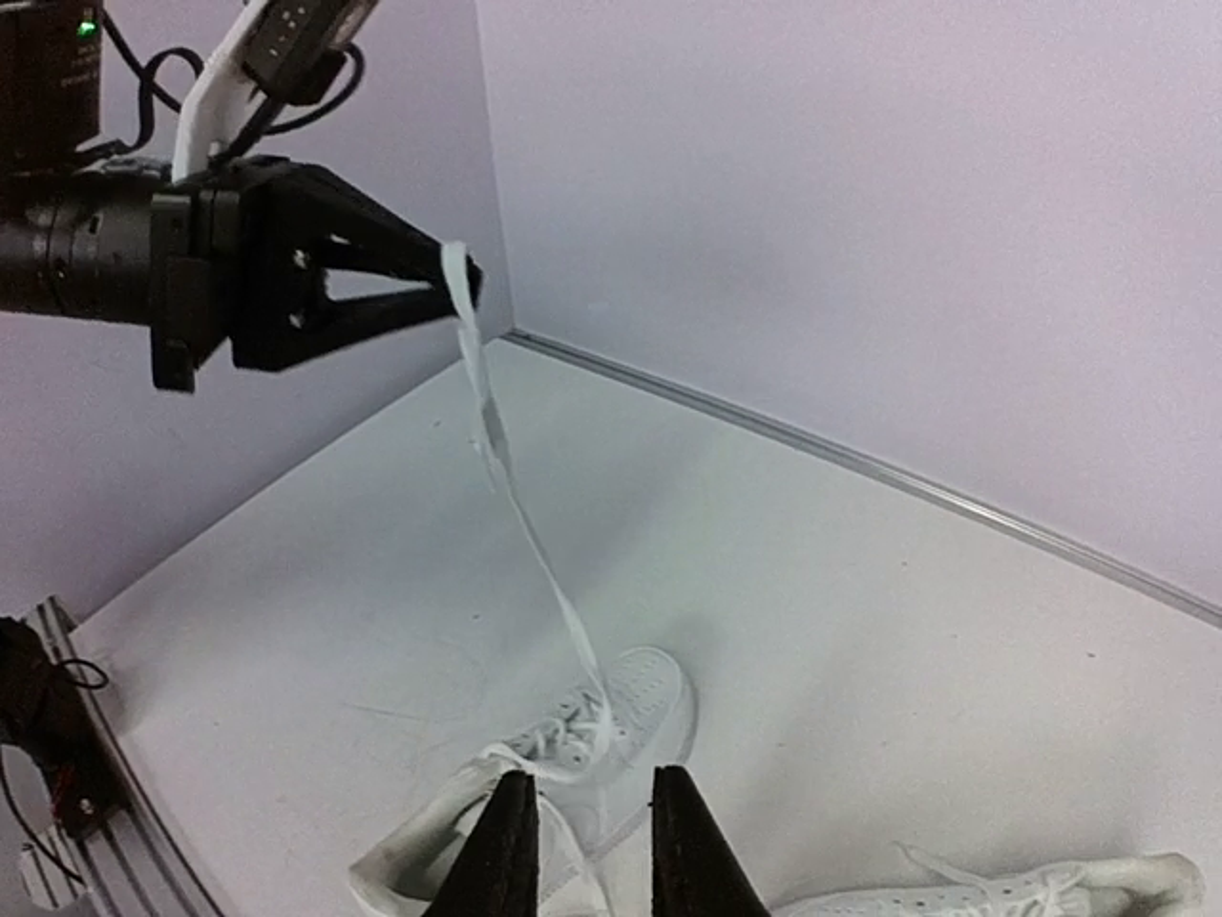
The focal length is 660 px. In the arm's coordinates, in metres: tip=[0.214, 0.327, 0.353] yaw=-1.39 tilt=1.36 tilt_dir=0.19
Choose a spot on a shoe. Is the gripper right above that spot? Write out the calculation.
Shoe: at (592, 801)
Going straight down, the gripper lands: below the picture
Gap right in the picture ≈ -0.024 m
Gap up in the picture ≈ 0.122 m
Picture right, in the arm's axes = (cos(yaw), sin(yaw)) = (cos(-1.39), sin(-1.39)) = (0.180, -0.984)
Picture up, in the arm's axes = (-sin(yaw), cos(yaw)) = (0.984, 0.180)
Move = gap right × picture right + gap up × picture up = -0.024 × (0.180, -0.984) + 0.122 × (0.984, 0.180) = (0.116, 0.046) m
New position = tip + move = (0.214, 0.327) + (0.116, 0.046) = (0.330, 0.373) m
Length of the move = √(0.116² + 0.046²) = 0.125 m
Lined up (within 0.02 m)? 0.125 ≥ 0.02, so no
